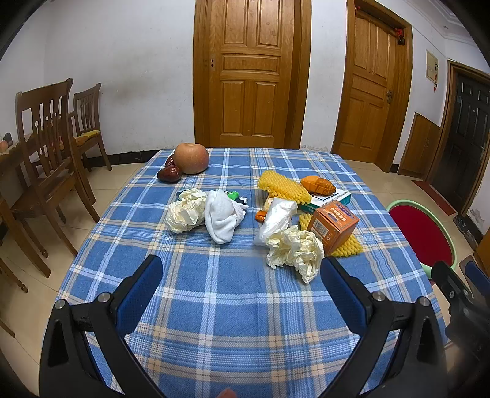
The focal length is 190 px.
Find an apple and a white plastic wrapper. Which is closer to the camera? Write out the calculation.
Apple: at (191, 158), depth ~ 35.7 cm
White plastic wrapper: at (186, 213), depth ~ 22.4 cm
Depths: 22.4 < 35.7
Closer to the camera: white plastic wrapper
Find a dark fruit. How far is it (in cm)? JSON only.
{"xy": [169, 174], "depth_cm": 34.8}
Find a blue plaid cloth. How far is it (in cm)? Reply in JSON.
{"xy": [223, 321], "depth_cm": 15.7}
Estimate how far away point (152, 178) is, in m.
0.37
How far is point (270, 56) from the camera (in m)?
1.34
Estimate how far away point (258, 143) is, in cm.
187.9
